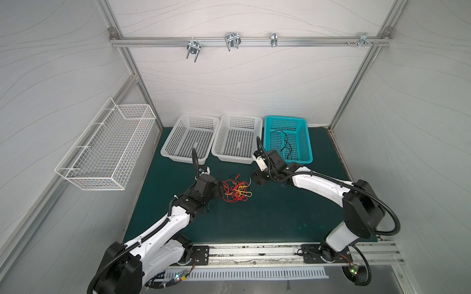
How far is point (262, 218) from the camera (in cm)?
85.9
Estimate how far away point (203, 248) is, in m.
0.766
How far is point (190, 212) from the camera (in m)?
0.569
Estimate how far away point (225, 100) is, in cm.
110.7
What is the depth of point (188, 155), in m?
1.092
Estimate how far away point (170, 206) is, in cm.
56.6
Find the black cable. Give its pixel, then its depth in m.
(287, 142), 1.159 m
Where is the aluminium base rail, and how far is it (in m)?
(234, 252), 0.766 m
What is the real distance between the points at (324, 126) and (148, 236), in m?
1.222
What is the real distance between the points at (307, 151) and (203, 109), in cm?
68.4
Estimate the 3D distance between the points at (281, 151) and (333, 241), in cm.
57.7
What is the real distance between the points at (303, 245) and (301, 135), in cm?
62.5
